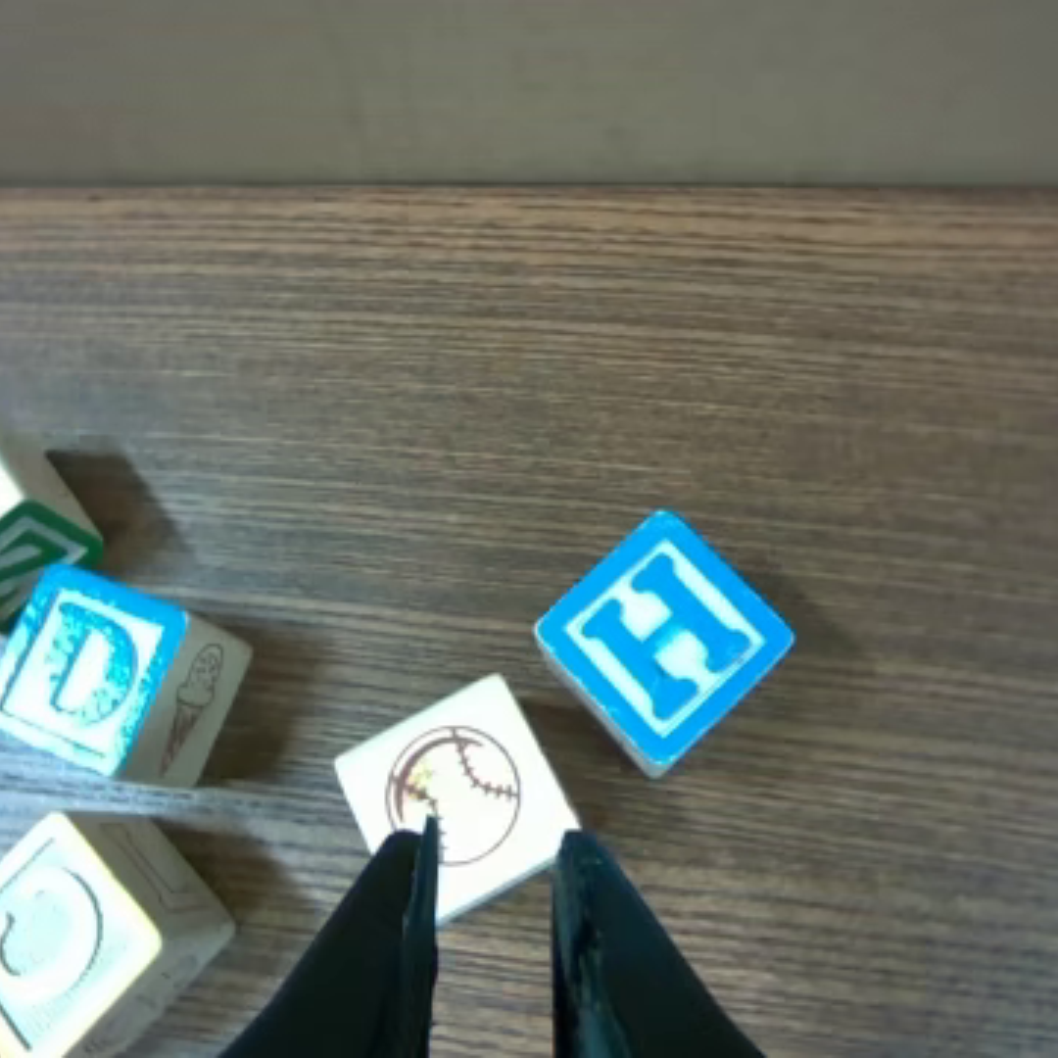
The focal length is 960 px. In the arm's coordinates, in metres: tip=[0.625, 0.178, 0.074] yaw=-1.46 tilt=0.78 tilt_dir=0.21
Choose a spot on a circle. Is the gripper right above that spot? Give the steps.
Circle: at (454, 780)
Going straight down, the gripper lands at: (524, 874)
Error right in the image ≈ -0.011 m
Error up in the image ≈ 0.013 m
Image right, in the arm's axes = (cos(yaw), sin(yaw)) = (cos(-1.46), sin(-1.46)) = (0.111, -0.994)
Image up, in the arm's axes = (-sin(yaw), cos(yaw)) = (0.994, 0.111)
Move = error right · image right + error up · image up = -0.011 · (0.111, -0.994) + 0.013 · (0.994, 0.111) = (0.012, 0.012) m
Goal = tip + move = (0.625, 0.178) + (0.012, 0.012) = (0.637, 0.190) m
Length of the move = √(0.012² + 0.012²) = 0.017 m
Lined up (within 0.02 m)? 0.017 < 0.02, so yes
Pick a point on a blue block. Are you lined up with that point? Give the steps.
Blue block: at (662, 636)
Going straight down, the gripper lands at: (524, 874)
Error right in the image ≈ 0.022 m
Error up in the image ≈ 0.036 m
Image right, in the arm's axes = (cos(yaw), sin(yaw)) = (cos(-1.46), sin(-1.46)) = (0.111, -0.994)
Image up, in the arm's axes = (-sin(yaw), cos(yaw)) = (0.994, 0.111)
Move = error right · image right + error up · image up = 0.022 · (0.111, -0.994) + 0.036 · (0.994, 0.111) = (0.038, -0.018) m
Goal = tip + move = (0.625, 0.178) + (0.038, -0.018) = (0.663, 0.160) m
Length of the move = √(0.038² + (-0.018)²) = 0.042 m
Lined up (within 0.02 m)? 0.042 ≥ 0.02, so no
